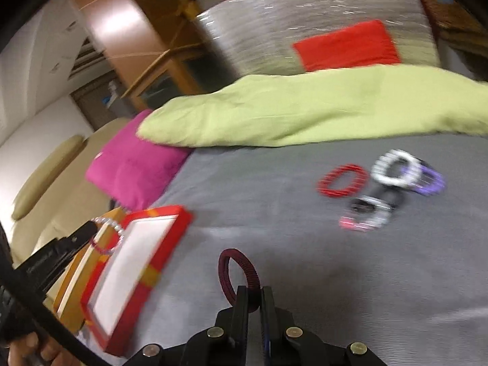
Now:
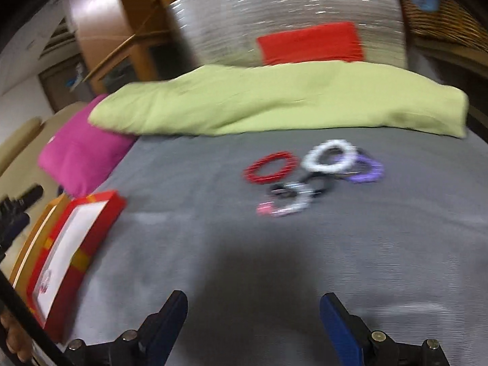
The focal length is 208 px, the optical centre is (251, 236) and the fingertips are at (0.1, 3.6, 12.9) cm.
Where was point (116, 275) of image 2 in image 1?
[190, 290]
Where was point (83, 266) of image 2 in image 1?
[151, 282]
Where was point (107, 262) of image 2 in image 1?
[178, 278]
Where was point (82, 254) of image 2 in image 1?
[150, 269]
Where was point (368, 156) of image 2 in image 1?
[428, 166]
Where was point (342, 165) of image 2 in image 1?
[410, 178]
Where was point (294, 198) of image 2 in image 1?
[374, 213]
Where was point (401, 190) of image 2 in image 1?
[463, 200]
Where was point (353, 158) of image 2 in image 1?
[418, 169]
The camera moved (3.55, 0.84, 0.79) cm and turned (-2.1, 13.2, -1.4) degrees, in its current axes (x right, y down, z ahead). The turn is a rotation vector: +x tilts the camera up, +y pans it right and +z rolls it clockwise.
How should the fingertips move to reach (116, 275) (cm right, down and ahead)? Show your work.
Same point in image 1: (190, 290)
Lens distortion: too large to triangulate
Estimated depth ≈ 20.9 cm
Right of the camera ≈ -16.3 cm
Down from the camera ≈ 4.6 cm
From the fingertips = (right, down, depth) - fingertips = (-16.3, 4.6, 20.9) - (0.1, 3.6, 12.9) = (-16.4, 1.0, 8.0) cm
Between the fingers? no
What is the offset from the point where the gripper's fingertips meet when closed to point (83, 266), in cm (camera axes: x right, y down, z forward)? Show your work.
Same point in image 1: (151, 282)
Lens distortion: too large to triangulate
Estimated depth ≈ 22.4 cm
Right of the camera ≈ -24.1 cm
Down from the camera ≈ 4.3 cm
From the fingertips = (right, down, depth) - fingertips = (-24.1, 4.3, 22.4) - (0.1, 3.6, 12.9) = (-24.2, 0.7, 9.5) cm
Between the fingers? no
